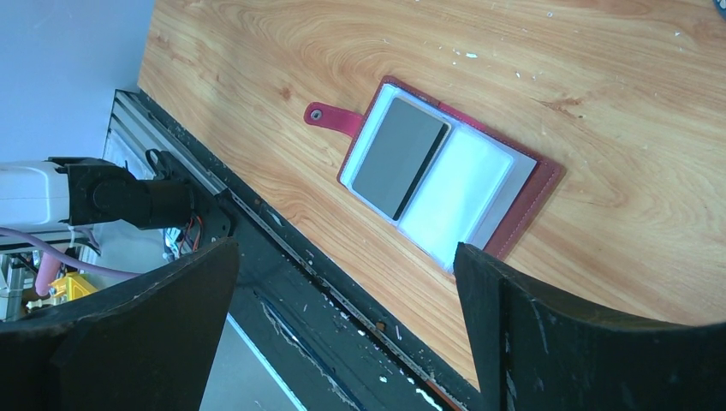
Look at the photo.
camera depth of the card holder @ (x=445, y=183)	269 millimetres.
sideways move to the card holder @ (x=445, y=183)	69 millimetres right.
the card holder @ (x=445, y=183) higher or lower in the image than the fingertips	Higher.
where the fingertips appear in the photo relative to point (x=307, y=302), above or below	Above.
